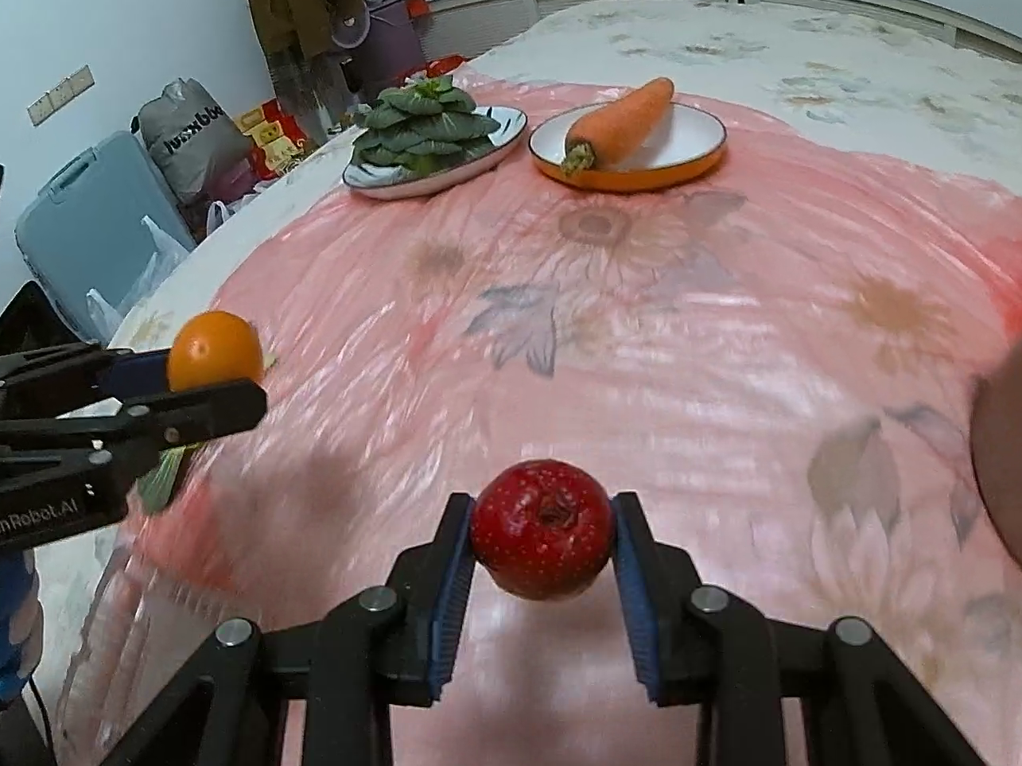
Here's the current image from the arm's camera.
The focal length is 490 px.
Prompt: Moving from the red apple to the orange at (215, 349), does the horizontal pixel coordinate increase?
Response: no

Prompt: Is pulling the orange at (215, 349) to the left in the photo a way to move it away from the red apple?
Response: yes

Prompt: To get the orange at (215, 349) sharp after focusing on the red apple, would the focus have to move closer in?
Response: no

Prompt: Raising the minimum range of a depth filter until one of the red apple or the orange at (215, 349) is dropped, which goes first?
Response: the red apple

